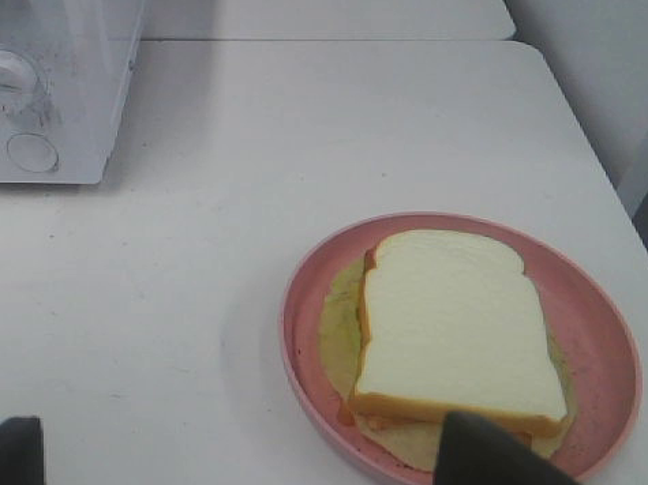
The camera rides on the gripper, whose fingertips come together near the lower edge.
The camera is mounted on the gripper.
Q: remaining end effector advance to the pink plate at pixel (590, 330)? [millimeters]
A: The forward offset of the pink plate at pixel (590, 330) from the gripper's fingertips along the gripper's pointing direction is 279 millimeters.
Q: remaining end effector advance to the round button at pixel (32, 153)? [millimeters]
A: The forward offset of the round button at pixel (32, 153) from the gripper's fingertips along the gripper's pointing direction is 399 millimeters.
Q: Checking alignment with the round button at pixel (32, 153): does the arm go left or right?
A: The lateral correction needed for the round button at pixel (32, 153) is to the left.
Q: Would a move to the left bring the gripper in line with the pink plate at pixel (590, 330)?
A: No
